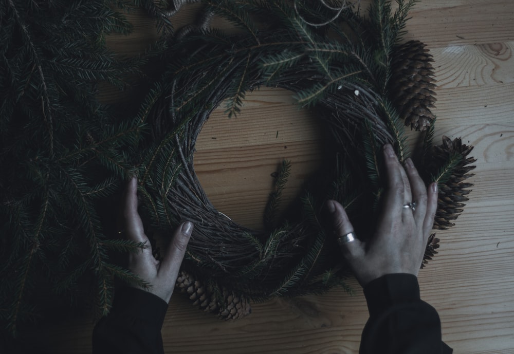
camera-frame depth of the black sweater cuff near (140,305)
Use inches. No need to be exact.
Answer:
Looks like 25 in.
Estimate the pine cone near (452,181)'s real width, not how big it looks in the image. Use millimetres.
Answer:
Roughly 64 mm.
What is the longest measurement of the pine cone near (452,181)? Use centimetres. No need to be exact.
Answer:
About 13 cm, I think.
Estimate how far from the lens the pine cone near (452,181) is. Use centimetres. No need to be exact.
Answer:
70 cm or so.
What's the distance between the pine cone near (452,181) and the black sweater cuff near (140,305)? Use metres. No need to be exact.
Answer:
About 0.47 m apart.
